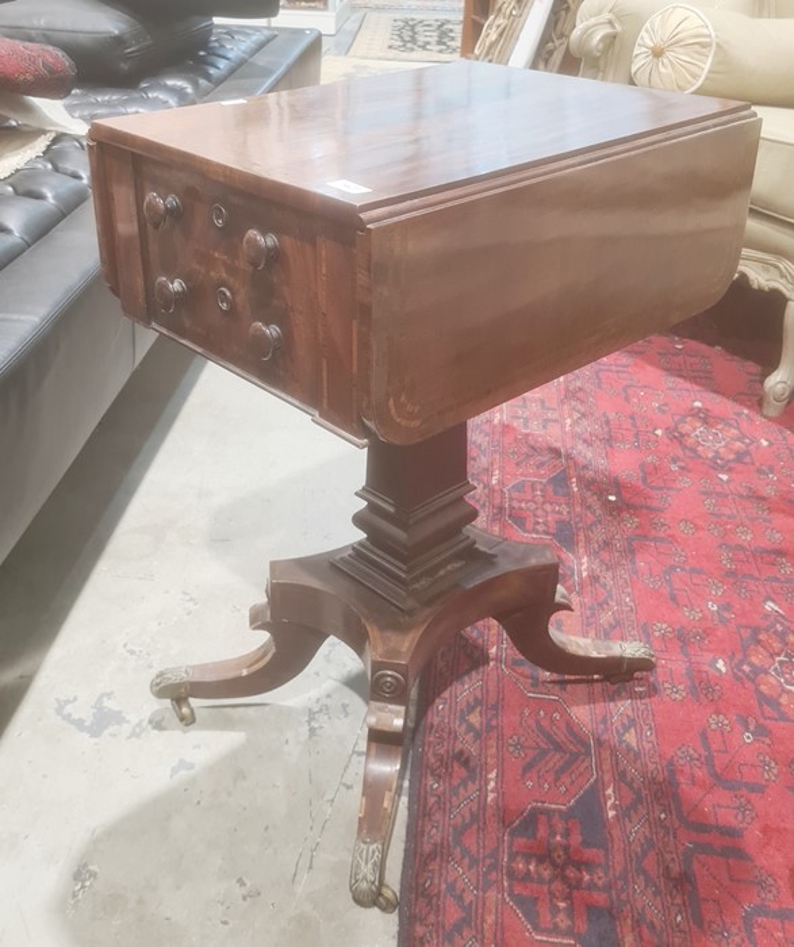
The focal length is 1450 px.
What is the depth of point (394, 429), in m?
1.186
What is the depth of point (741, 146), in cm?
137.1
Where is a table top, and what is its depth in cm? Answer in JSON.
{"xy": [405, 131], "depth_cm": 129.1}
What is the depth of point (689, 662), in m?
1.733
